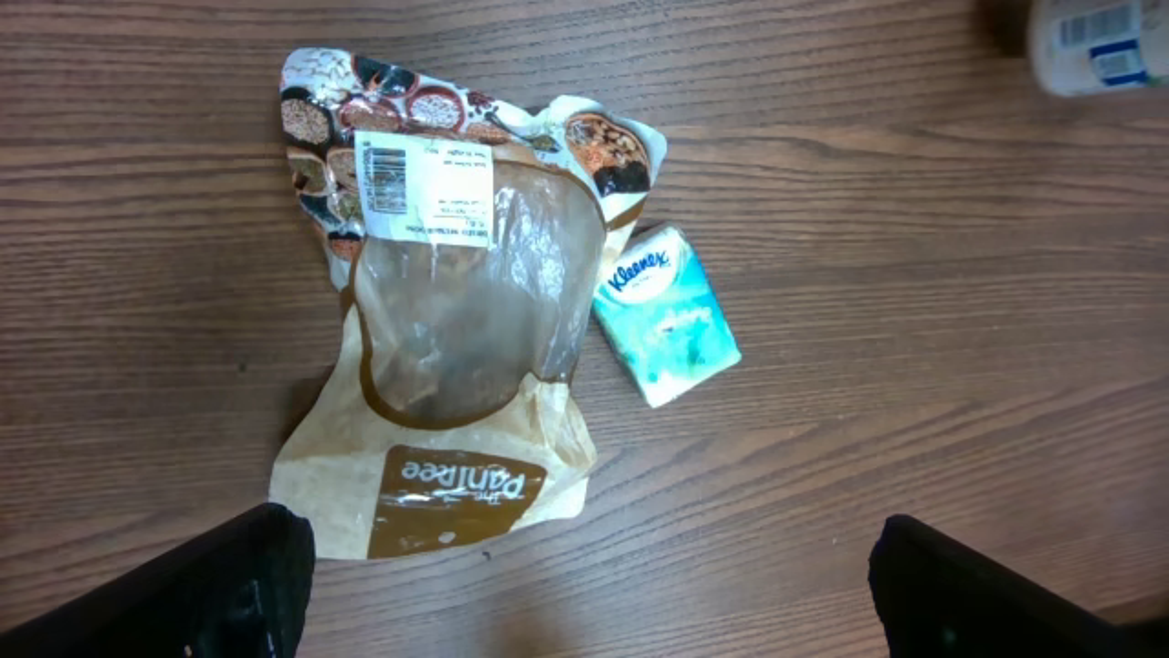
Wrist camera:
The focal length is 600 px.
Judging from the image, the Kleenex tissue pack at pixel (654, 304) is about 2.9 inches long.
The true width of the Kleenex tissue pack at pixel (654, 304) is 2.0 inches.
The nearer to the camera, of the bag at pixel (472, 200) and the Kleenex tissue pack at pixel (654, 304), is the bag.
